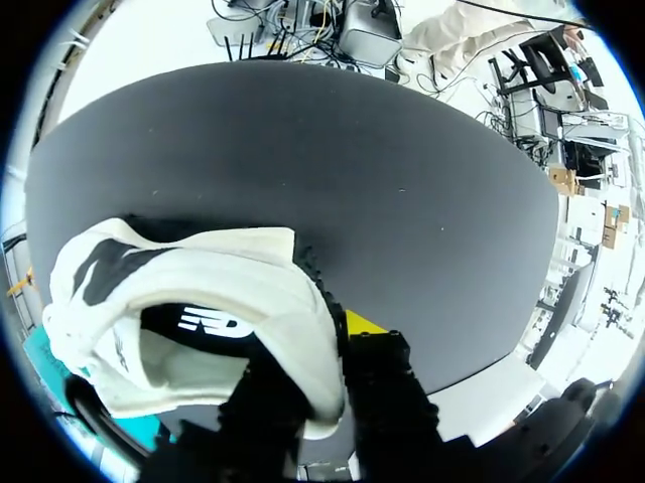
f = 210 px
Check whether the point at [510, 214] lies at a greater depth than the point at [294, 82]. Reply YES or NO. -> YES
Check whether the point at [165, 275] lies at a greater depth than the point at [244, 76]. Reply YES or NO. -> NO
please estimate depth for the point at [389, 169]
No need to be exact. -> 161 mm
Depth estimate for the point at [194, 228], please. No need to be exact. -> 141 mm
the camera and the point at [334, 252] less than 100 mm apart? Reply YES or NO. -> NO
How far from the point at [510, 214] is the point at [194, 228]? No need to be exact. -> 348 mm
